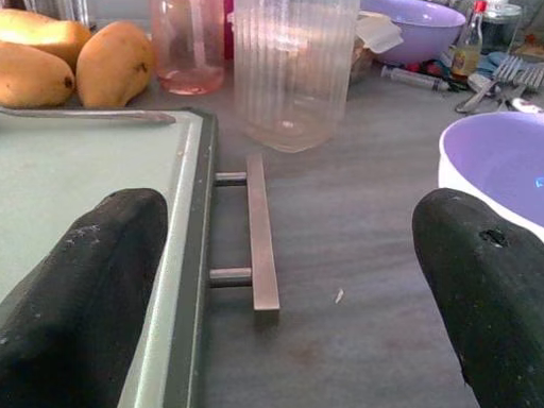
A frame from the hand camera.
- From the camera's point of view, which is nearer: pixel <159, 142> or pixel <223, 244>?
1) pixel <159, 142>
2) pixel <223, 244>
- 2
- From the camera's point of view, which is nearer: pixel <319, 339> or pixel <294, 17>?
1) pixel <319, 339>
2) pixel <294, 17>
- 1
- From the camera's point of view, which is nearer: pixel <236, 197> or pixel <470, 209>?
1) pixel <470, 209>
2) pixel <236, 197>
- 1
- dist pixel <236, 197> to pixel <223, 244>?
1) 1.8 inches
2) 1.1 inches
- 1
